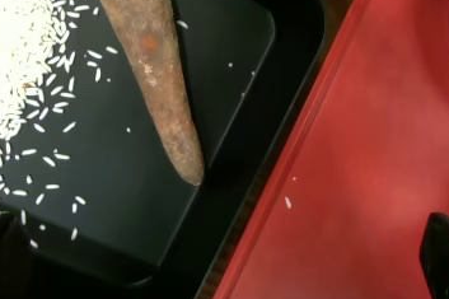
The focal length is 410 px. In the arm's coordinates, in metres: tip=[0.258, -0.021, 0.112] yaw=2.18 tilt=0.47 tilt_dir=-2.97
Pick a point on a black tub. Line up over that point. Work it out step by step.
Black tub: at (151, 222)
Going straight down, the gripper lands at: (174, 151)
Gap right in the picture ≈ -0.009 m
Gap up in the picture ≈ -0.040 m
Picture right, in the arm's axes = (cos(yaw), sin(yaw)) = (cos(2.18), sin(2.18)) = (-0.572, 0.820)
Picture up, in the arm's axes = (-sin(yaw), cos(yaw)) = (-0.820, -0.572)
Move = gap right * picture right + gap up * picture up = -0.009 * (-0.572, 0.820) + (-0.040) * (-0.820, -0.572) = (0.038, 0.015) m
Target = tip + move = (0.258, -0.021) + (0.038, 0.015) = (0.296, -0.006) m
Distance to move = sqrt(0.038^2 + 0.015^2) = 0.041 m
Already lined up (within 0.02 m)? 0.041 >= 0.02, so no
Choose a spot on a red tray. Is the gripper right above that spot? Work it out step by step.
Red tray: at (397, 155)
Going straight down, the gripper lands at: (174, 151)
Gap right in the picture ≈ 0.134 m
Gap up in the picture ≈ -0.008 m
Picture right, in the arm's axes = (cos(yaw), sin(yaw)) = (cos(2.18), sin(2.18)) = (-0.572, 0.820)
Picture up, in the arm's axes = (-sin(yaw), cos(yaw)) = (-0.820, -0.572)
Move = gap right * picture right + gap up * picture up = 0.134 * (-0.572, 0.820) + (-0.008) * (-0.820, -0.572) = (-0.070, 0.114) m
Target = tip + move = (0.258, -0.021) + (-0.070, 0.114) = (0.188, 0.093) m
Distance to move = sqrt((-0.070)^2 + 0.114^2) = 0.134 m
Lined up (within 0.02 m)? 0.134 >= 0.02, so no
